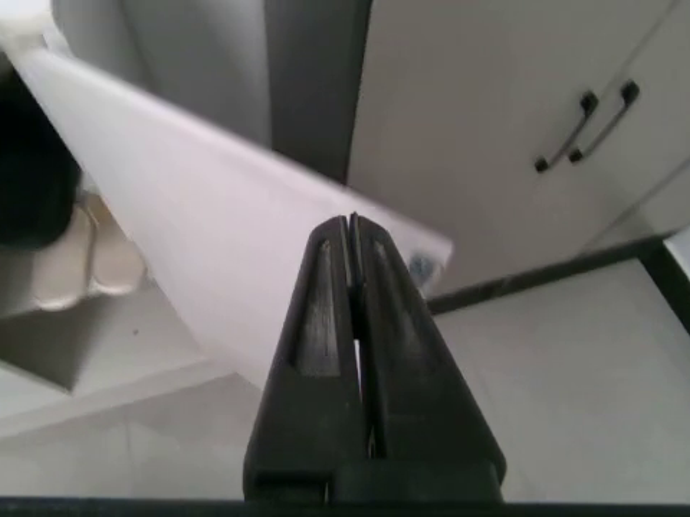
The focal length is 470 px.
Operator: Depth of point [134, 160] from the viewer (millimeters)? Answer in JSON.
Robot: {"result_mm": 299}
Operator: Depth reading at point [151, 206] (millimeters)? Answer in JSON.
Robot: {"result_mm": 354}
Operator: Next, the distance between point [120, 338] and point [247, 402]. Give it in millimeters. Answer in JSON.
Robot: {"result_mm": 302}
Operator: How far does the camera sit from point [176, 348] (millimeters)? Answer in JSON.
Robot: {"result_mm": 905}
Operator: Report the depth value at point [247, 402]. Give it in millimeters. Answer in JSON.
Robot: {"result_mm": 1008}
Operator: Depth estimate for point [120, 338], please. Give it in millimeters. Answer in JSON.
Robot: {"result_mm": 893}
